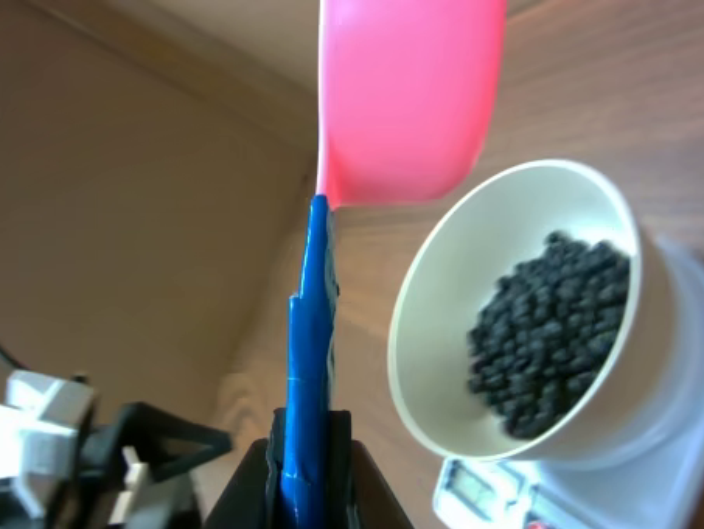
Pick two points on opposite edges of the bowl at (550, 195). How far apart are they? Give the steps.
True span ≈ 16.1 cm
Edge pixels: (395, 310), (673, 310)
Span in pixels = 673 − 395 = 278 px
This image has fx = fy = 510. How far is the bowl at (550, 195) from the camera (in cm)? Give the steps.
Distance = focal length × true span / span in pixels = 510 × 16.1 / 278 = 29.5 cm
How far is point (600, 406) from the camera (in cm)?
21.1
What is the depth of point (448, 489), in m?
0.36
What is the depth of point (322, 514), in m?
0.07
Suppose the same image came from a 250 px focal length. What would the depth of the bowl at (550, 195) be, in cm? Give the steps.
Distance = focal length × true span / span in pixels = 250 × 16.1 / 278 = 14.5 cm
